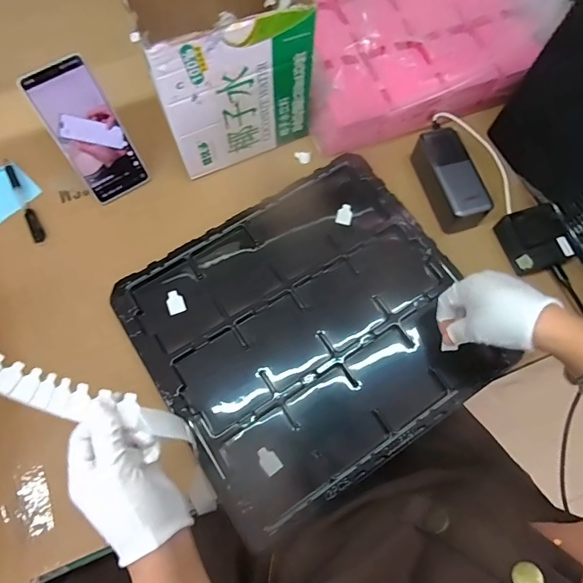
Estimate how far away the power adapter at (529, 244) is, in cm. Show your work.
Edge pixels: (504, 251), (565, 227)
Actual span across the view ≈ 8.5 cm
Span in pixels = √((565 - 504)² + (251 - 227)²) = 66 px
Focal length ≈ 440 px
Distance from the camera = focal length · actual span / span in pixels = 440 · 8.5 / 66 = 56.7 cm
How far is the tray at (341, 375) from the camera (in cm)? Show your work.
Edge pixels: (197, 453), (459, 271)
Actual span across the view ≈ 38.3 cm
Span in pixels = √((459 - 197)² + (453 - 271)²) = 319 px
Distance from the camera = focal length · actual span / span in pixels = 440 · 38.3 / 319 = 52.8 cm
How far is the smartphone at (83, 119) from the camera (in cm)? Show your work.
Edge pixels: (47, 66), (127, 193)
Actual span across the view ≈ 18.8 cm
Span in pixels = √((127 - 47)² + (193 - 66)²) = 150 px
Distance from the camera = focal length · actual span / span in pixels = 440 · 18.8 / 150 = 55.1 cm
